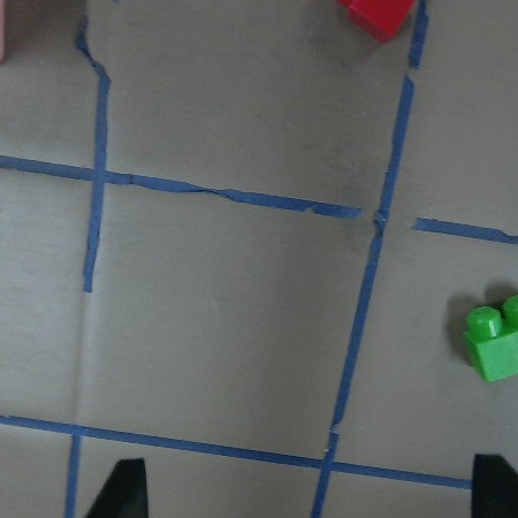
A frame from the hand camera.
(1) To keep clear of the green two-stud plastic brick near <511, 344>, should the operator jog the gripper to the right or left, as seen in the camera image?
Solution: Left
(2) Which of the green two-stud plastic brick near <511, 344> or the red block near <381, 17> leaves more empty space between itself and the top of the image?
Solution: The green two-stud plastic brick
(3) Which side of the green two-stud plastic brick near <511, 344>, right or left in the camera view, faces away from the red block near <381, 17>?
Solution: Right
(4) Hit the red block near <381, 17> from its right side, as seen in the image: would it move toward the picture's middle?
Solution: Yes
